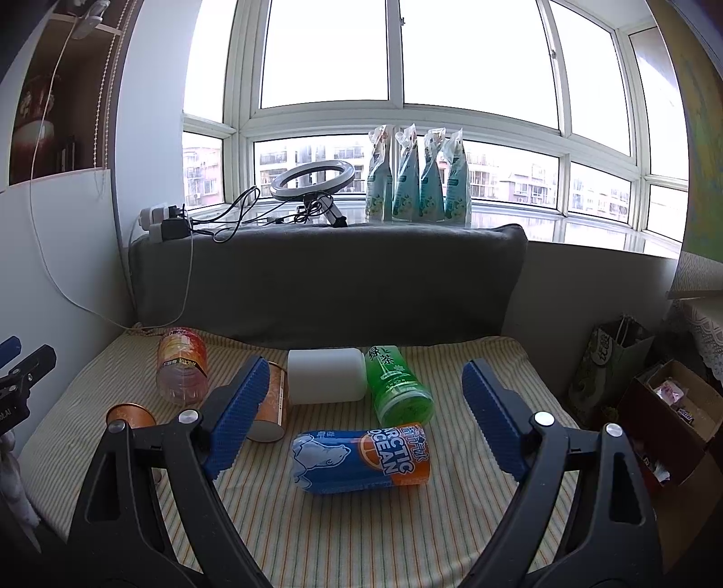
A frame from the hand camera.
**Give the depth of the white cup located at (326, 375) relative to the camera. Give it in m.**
0.318 m

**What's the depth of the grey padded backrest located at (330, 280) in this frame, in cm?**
47.4 cm

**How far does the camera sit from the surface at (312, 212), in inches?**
21.2 in

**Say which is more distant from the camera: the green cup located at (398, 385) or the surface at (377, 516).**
the green cup located at (398, 385)

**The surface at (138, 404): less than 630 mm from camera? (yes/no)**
yes

